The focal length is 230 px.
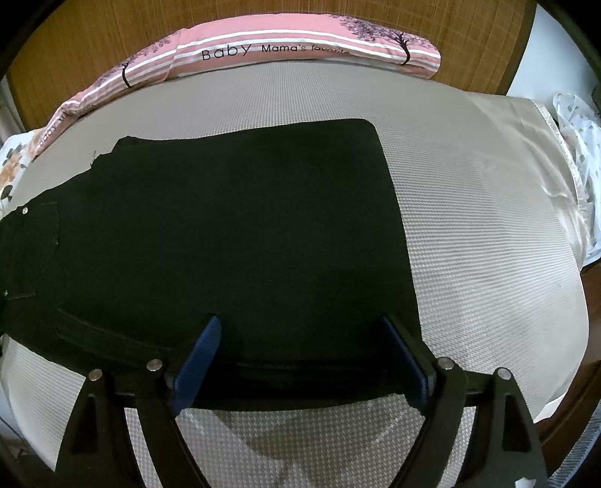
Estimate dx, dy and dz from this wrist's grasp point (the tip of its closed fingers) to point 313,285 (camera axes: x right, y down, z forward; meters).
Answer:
(0.007, -0.019, 0.001)

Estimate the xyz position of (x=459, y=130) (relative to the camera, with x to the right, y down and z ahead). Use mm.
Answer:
(241, -187, 246)

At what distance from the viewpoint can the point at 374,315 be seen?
12.4cm

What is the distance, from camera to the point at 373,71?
323 millimetres

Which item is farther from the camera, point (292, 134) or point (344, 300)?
point (292, 134)

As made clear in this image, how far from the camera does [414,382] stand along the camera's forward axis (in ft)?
0.22

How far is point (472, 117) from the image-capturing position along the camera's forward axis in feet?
0.94

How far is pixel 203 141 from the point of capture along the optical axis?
187 mm

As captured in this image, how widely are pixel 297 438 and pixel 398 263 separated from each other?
12.1 cm

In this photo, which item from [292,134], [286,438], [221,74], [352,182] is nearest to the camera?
[286,438]

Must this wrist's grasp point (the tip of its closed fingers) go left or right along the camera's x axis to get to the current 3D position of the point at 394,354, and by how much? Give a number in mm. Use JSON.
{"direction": "right", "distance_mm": 41}

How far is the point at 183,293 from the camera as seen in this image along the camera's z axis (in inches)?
4.93

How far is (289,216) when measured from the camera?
14.9 centimetres

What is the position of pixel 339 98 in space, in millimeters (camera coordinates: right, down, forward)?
(53, -209, 253)

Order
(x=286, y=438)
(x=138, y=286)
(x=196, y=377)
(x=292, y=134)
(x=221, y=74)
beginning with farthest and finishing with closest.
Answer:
1. (x=221, y=74)
2. (x=292, y=134)
3. (x=138, y=286)
4. (x=286, y=438)
5. (x=196, y=377)

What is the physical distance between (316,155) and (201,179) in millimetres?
94

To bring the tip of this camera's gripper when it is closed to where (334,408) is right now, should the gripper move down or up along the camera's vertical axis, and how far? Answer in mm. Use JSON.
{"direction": "down", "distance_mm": 48}

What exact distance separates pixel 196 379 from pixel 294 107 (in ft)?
0.92

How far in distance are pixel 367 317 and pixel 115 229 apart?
0.19m

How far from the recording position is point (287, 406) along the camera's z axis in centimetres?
10.3

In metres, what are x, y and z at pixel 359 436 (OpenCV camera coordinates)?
(0.034, 0.103, 0.098)

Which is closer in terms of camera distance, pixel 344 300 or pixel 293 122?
pixel 344 300

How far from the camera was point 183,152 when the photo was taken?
18.0cm

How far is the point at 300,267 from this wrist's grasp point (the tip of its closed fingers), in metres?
0.03

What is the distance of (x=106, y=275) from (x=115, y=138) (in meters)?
0.25

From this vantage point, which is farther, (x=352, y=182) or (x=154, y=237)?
(x=352, y=182)

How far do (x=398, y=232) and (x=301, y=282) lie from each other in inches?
2.93
